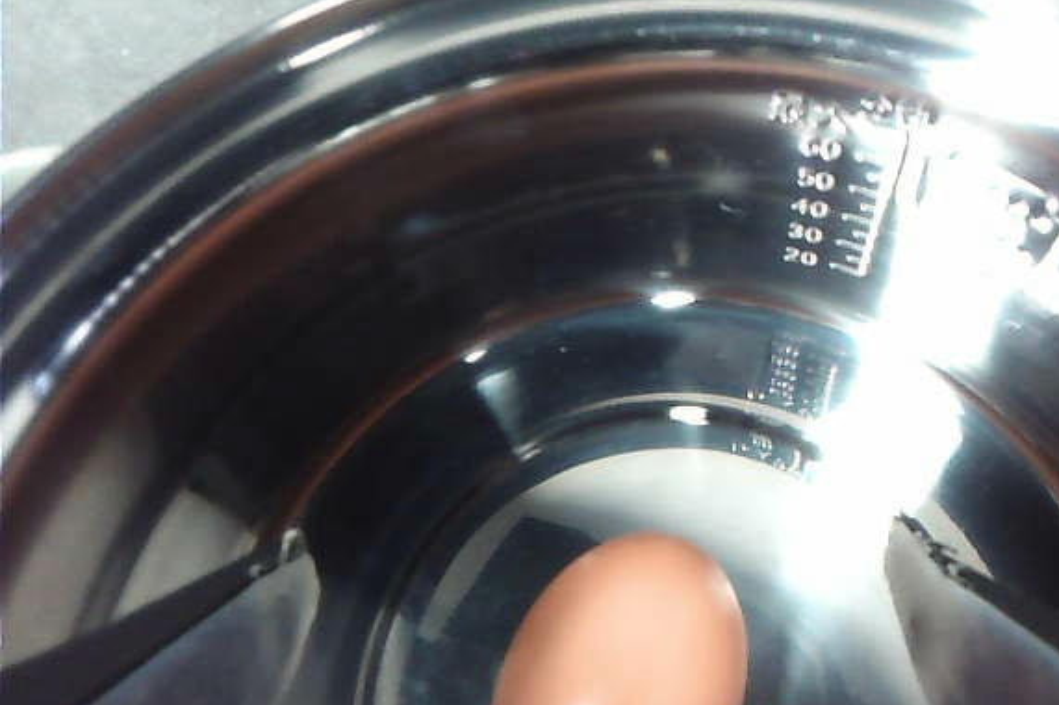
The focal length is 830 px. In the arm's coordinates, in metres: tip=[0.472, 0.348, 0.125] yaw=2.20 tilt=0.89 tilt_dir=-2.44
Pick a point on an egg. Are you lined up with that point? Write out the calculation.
Egg: at (622, 685)
Going straight down, the gripper lands at: (614, 582)
Offset right in the picture ≈ 0.001 m
Offset up in the picture ≈ -0.017 m
Picture right, in the arm's axes = (cos(yaw), sin(yaw)) = (cos(2.20), sin(2.20)) = (-0.589, 0.808)
Picture up, in the arm's axes = (-sin(yaw), cos(yaw)) = (-0.808, -0.589)
Move = offset right × picture right + offset up × picture up = 0.001 × (-0.589, 0.808) + (-0.017) × (-0.808, -0.589) = (0.013, 0.011) m
Target = tip + move = (0.472, 0.348) + (0.013, 0.011) = (0.485, 0.359) m
Length of the move = √(0.013² + 0.011²) = 0.017 m
Lined up (within 0.02 m)? 0.017 < 0.02, so yes
